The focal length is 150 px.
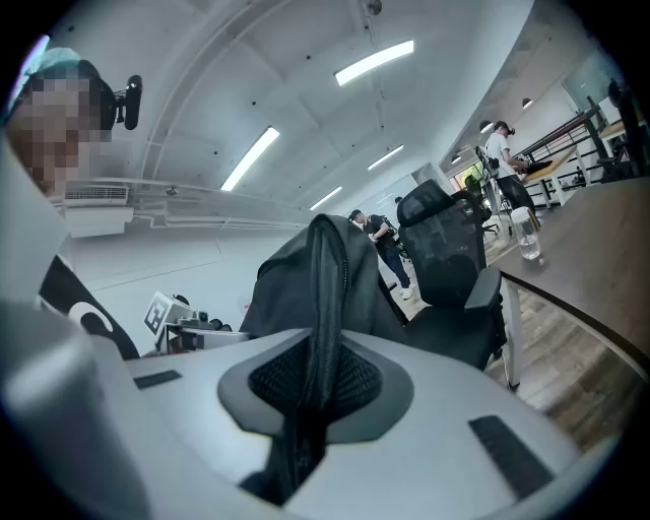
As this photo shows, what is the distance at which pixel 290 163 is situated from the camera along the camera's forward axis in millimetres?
3522

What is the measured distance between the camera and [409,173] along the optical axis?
4.252 metres

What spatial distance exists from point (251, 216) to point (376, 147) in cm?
427.8

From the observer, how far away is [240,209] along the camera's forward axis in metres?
3.436

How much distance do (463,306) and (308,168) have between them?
4.620m

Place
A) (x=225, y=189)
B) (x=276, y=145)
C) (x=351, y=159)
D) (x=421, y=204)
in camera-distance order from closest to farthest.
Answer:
1. (x=421, y=204)
2. (x=225, y=189)
3. (x=276, y=145)
4. (x=351, y=159)

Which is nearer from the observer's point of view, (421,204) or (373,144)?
(421,204)

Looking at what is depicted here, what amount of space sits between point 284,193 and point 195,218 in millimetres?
2959

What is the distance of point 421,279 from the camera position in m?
0.881

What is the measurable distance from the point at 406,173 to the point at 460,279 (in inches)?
197.86

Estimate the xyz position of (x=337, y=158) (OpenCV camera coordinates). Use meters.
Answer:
(0.394, -3.043, 4.265)

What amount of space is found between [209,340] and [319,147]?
442.4 cm

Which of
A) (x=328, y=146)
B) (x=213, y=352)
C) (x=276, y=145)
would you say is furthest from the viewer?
(x=328, y=146)

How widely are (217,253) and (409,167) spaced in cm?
590.9

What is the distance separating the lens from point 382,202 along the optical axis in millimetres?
4827

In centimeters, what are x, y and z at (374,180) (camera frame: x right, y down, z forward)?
(170.7, -267.8, 486.8)

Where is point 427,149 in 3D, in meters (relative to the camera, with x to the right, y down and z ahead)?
(3.142, -3.319, 3.647)

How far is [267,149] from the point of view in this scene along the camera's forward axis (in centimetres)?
274.8

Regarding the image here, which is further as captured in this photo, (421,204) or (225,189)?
(225,189)

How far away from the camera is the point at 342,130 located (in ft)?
10.482

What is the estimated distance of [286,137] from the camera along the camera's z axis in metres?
2.705

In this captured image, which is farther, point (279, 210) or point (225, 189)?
point (279, 210)

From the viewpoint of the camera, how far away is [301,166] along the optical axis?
12.637 ft
